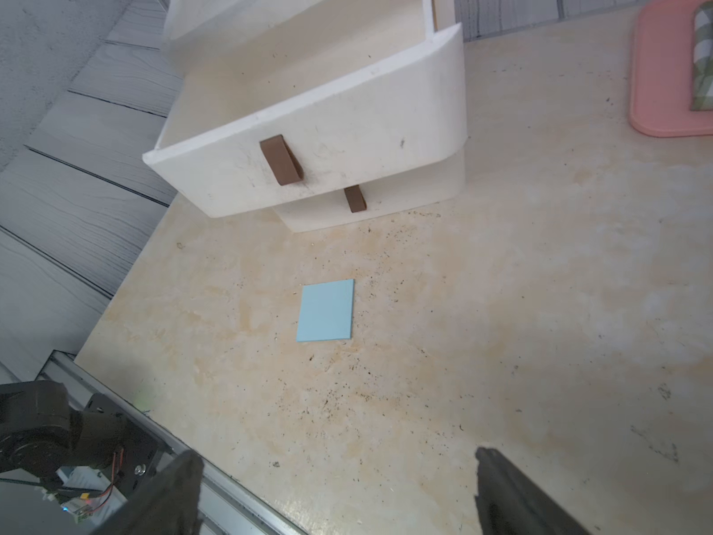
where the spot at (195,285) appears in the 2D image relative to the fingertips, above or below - Above.
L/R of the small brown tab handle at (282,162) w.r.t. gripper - Left.
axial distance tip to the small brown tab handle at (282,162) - 18.8 cm.
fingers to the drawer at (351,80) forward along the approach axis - 16.0 cm.
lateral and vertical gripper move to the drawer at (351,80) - 0.5 cm to the right, 10.9 cm up.
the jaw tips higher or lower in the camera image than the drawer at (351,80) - Lower.
